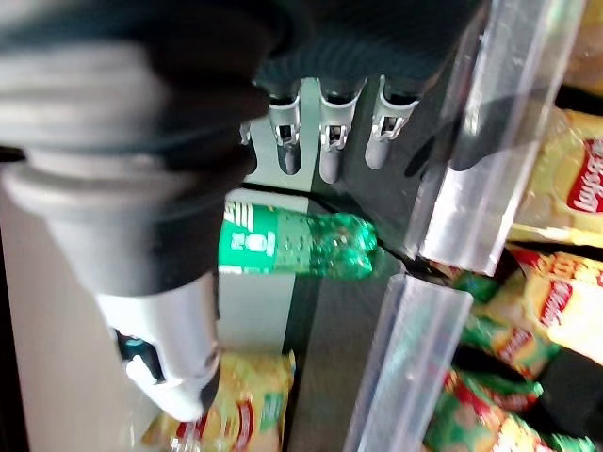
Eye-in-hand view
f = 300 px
**Question:** is the surface at [136, 375] nearer to camera compared to the surface at [573, 240]
(Y/N)
**Answer:** Y

**Question:** What's the depth of the surface at [416, 24] in this frame (cm)?
**Answer:** Looks like 6.5 centimeters.

**Question:** How far apart are the surface at [387, 68] and the surface at [551, 36] in real space, point to point (cm)?
**Answer:** It comes to 16.1 centimeters.

**Question:** Find the distance between the surface at [242, 163] and the surface at [416, 24]. I need it in cm.
**Answer:** Approximately 4.9 centimeters.

**Question:** If I'm looking through this camera, how far away is the surface at [531, 55] (cm)?
**Answer:** 16.7 centimeters from the camera.

